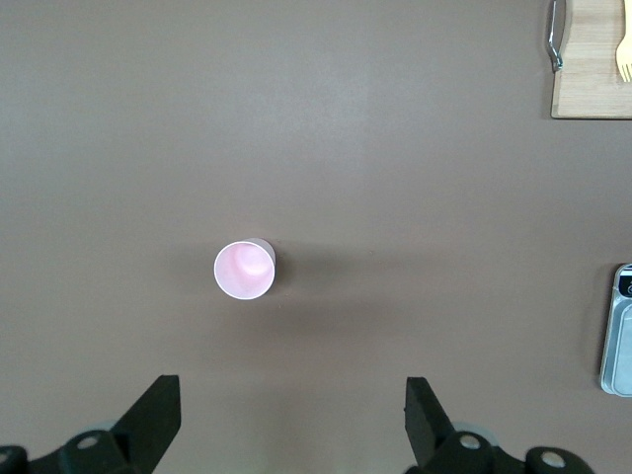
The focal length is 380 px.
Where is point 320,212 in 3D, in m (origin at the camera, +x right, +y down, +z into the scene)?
(0.002, -0.041, 0.551)

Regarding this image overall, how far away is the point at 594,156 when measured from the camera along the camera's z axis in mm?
532

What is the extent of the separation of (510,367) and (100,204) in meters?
0.67

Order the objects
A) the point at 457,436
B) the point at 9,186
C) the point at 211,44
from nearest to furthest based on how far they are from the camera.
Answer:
the point at 457,436
the point at 211,44
the point at 9,186

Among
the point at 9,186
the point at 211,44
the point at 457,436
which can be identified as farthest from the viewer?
the point at 9,186

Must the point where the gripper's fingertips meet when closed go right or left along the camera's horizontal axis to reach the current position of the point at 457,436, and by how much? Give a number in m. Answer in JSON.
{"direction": "right", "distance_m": 0.050}

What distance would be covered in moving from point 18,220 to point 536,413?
2.779 feet

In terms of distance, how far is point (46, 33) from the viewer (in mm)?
509

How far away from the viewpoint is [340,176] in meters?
0.54

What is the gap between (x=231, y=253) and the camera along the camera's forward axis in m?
0.53

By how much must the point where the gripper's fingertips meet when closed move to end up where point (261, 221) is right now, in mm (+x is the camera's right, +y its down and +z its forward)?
(-73, -91, 390)

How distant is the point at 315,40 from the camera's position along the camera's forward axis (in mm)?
508

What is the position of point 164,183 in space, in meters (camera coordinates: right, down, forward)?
(-0.221, -0.083, 0.545)

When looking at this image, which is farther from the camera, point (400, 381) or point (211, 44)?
point (400, 381)

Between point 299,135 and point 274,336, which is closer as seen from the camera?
point 299,135

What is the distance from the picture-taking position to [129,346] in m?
0.59

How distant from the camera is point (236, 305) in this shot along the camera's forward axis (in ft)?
1.90

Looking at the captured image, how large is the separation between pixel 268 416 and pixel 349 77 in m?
0.53

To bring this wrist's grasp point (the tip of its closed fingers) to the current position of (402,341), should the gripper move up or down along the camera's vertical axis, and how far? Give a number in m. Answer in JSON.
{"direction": "down", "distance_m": 0.091}

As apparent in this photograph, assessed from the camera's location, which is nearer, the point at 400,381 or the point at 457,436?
the point at 457,436

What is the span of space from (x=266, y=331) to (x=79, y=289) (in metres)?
0.29

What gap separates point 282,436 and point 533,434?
0.41 metres

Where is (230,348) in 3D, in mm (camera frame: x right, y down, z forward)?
(-137, 165, 592)

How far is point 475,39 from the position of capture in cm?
50.5

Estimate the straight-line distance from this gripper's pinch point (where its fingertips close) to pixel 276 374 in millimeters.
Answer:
462

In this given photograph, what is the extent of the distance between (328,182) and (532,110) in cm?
29.7

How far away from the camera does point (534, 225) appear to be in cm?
55.1
